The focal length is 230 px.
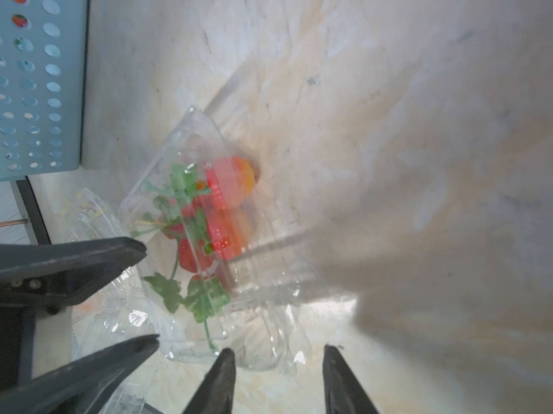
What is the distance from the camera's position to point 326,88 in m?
0.08

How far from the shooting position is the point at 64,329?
0.14 meters

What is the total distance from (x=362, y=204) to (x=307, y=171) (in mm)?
25

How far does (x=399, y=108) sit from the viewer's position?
0.230ft

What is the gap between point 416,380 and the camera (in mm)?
84

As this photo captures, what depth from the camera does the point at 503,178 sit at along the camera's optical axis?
59mm

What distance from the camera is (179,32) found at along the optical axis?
4.78 inches

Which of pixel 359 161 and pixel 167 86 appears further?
pixel 167 86

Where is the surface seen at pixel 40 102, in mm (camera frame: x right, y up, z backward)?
(-203, 84, -208)

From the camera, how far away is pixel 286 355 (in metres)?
0.12

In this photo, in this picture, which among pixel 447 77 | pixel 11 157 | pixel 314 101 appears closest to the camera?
pixel 447 77

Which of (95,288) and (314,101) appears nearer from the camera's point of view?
(314,101)

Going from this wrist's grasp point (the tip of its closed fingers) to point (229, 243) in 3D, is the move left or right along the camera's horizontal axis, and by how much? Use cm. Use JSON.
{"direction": "left", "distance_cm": 2.8}

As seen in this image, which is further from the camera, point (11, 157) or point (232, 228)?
point (11, 157)

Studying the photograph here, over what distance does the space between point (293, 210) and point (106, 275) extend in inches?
4.13

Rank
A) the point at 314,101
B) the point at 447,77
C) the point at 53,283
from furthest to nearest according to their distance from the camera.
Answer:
the point at 53,283 > the point at 314,101 > the point at 447,77

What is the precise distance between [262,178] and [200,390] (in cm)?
7.7

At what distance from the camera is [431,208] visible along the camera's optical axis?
0.230ft

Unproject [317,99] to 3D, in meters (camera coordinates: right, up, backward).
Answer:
(0.015, 0.036, -0.085)

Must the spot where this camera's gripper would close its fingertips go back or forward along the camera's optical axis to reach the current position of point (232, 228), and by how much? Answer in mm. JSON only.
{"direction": "forward", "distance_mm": 31}

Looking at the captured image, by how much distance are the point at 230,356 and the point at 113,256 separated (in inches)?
2.66

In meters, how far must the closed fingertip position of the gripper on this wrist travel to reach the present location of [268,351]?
0.04

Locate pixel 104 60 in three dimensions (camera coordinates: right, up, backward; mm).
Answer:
(-132, 105, -185)

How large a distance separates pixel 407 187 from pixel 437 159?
1.1cm

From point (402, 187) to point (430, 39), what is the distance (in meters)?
0.04

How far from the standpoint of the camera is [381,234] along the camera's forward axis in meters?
0.08

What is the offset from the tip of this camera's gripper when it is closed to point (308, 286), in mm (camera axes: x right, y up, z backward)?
(12, 19, -12)
